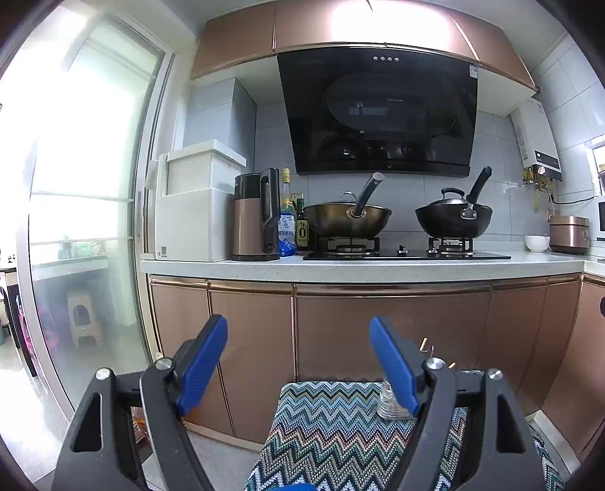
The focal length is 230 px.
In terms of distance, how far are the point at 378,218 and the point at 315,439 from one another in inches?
26.46

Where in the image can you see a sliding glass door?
(83, 188)

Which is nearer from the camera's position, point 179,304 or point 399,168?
point 179,304

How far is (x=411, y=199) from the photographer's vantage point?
104.0 centimetres

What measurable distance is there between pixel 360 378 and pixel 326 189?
0.865m

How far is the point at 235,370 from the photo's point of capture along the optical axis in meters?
0.655

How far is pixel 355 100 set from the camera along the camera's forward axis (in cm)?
73.0

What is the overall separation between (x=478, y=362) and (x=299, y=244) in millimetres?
880

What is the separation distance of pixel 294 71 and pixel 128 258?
1069mm

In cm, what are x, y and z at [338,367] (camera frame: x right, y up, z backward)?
(10.8, -31.7, -58.9)

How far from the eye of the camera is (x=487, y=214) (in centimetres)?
60.0

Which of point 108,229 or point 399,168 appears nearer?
point 108,229

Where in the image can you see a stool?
(84, 319)

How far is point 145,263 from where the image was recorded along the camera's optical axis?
2.247 ft

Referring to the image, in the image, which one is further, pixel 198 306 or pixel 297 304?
pixel 198 306

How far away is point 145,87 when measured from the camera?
2.386ft

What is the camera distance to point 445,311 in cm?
51.6

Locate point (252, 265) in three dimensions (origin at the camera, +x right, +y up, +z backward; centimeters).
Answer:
(-12.4, -3.0, -60.1)

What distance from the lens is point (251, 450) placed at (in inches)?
27.25
